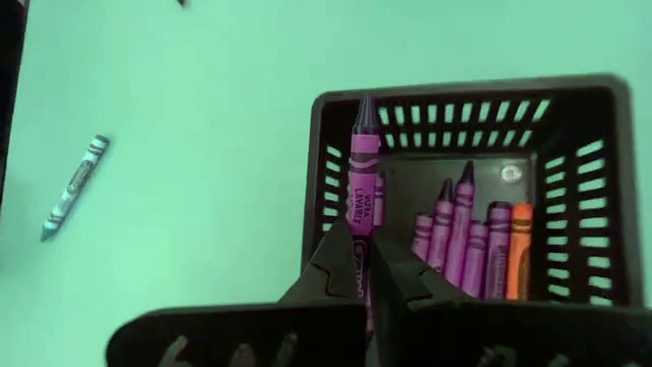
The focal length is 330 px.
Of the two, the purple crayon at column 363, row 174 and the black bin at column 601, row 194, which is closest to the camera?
the purple crayon

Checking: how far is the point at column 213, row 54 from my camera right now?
233 millimetres

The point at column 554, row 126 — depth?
136 millimetres

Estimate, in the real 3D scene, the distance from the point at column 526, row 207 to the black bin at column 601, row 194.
33 millimetres

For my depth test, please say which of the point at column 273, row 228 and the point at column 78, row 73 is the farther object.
the point at column 78, row 73

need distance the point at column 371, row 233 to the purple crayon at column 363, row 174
17 millimetres

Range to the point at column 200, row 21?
242 millimetres

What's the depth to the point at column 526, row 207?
148 millimetres

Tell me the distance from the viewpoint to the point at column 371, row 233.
95 millimetres

